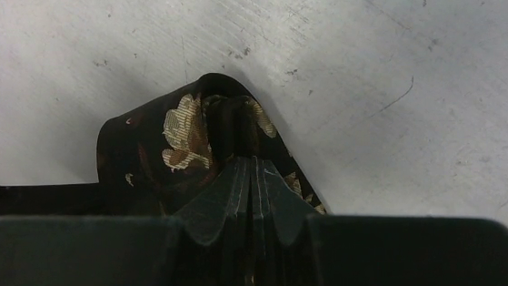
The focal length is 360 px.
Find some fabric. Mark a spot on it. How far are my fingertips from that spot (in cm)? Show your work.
Where the fingertips would meet: pixel (244, 146), depth ≈ 14.9 cm
Fabric: pixel (165, 149), depth ≈ 13.9 cm
Forward = object depth - fingertip depth = 13.9 - 14.9 = -1.0 cm
Right of the fingertips ≈ -3.0 cm
Down from the fingertips ≈ 0.0 cm
Distance = √(forward² + right² + down²) = √((-1.0)² + (-3.0)² + 0.0²) = 3.2 cm
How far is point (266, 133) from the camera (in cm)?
15.9
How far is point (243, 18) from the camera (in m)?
0.159
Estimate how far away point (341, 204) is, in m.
0.182
